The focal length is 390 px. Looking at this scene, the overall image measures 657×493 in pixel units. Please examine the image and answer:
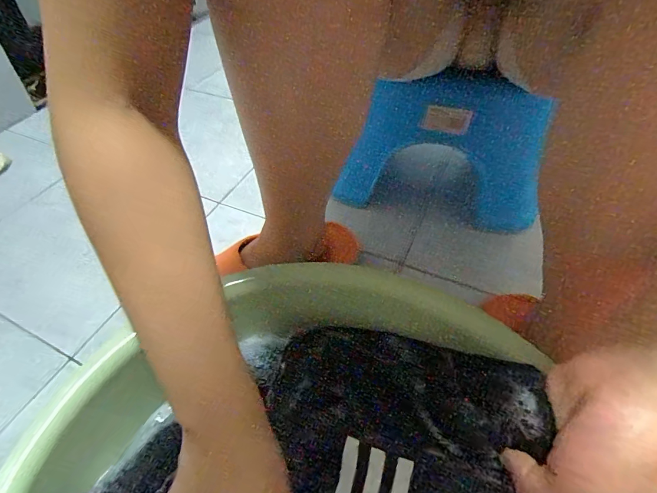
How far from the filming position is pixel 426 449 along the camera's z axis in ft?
0.897

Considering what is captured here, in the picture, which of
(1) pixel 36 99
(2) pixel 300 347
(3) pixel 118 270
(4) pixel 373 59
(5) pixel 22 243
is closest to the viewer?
(3) pixel 118 270

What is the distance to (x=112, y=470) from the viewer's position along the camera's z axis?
0.894ft

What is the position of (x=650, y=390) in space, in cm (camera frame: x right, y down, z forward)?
(15.6, 7.0, 20.7)

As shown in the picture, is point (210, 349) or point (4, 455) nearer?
point (210, 349)

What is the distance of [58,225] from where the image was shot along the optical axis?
28.85 inches

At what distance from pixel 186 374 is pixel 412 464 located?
165mm

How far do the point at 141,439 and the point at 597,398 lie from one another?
306 millimetres

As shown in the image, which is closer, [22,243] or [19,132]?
[22,243]

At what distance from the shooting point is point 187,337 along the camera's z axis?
23.4cm

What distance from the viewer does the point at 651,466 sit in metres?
0.196

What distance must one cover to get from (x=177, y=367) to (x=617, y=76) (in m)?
0.341

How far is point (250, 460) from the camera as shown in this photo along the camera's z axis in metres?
0.248

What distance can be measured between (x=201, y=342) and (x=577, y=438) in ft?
0.705

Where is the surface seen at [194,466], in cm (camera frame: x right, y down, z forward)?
(-8.7, 14.1, 24.1)

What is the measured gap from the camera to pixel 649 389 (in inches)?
8.15

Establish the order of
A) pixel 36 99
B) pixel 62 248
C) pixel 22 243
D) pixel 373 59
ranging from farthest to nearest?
pixel 36 99 > pixel 62 248 > pixel 22 243 > pixel 373 59

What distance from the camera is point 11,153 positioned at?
0.676m

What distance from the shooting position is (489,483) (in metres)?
0.247

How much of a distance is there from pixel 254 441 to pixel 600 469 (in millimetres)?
187

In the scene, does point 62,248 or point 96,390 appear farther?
point 62,248

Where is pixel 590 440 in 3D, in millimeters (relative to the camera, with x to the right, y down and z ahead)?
(132, 99, 214)
